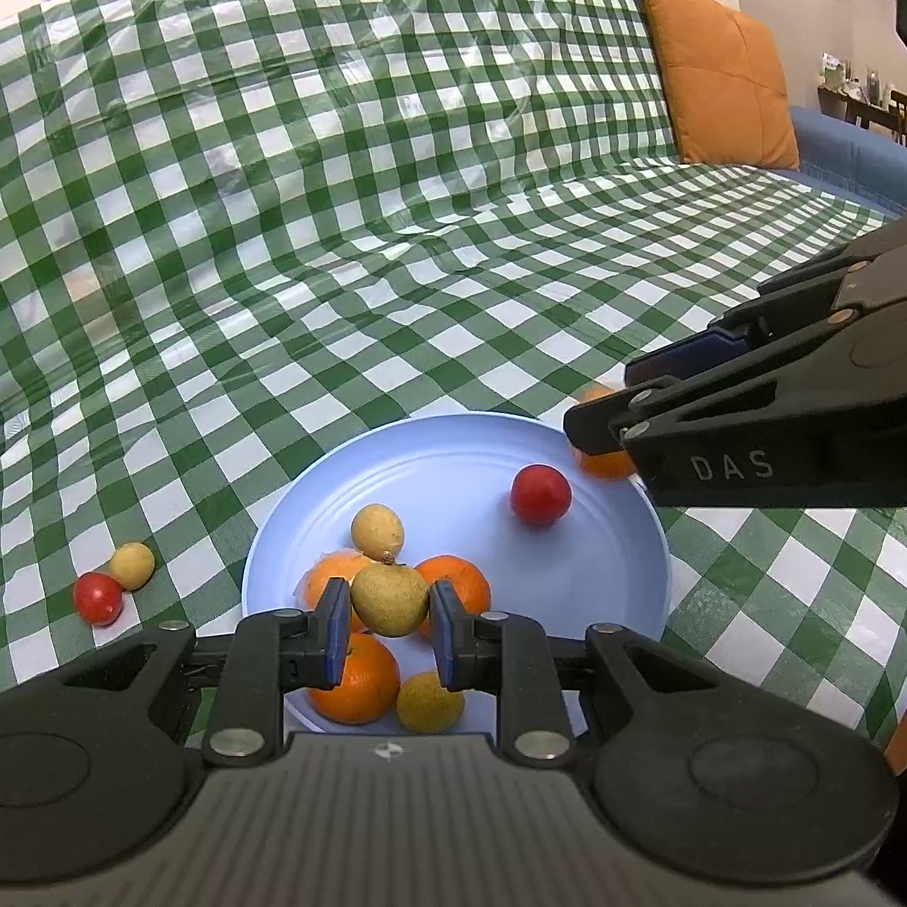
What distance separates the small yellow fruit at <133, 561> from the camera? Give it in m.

0.279 m.

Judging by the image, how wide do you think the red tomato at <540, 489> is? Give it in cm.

I'd say 3.2 cm.

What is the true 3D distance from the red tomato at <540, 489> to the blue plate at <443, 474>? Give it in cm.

About 6.5 cm apart.

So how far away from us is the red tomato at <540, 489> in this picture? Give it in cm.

I'd say 25.5 cm.

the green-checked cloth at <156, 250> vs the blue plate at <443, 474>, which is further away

That would be the green-checked cloth.

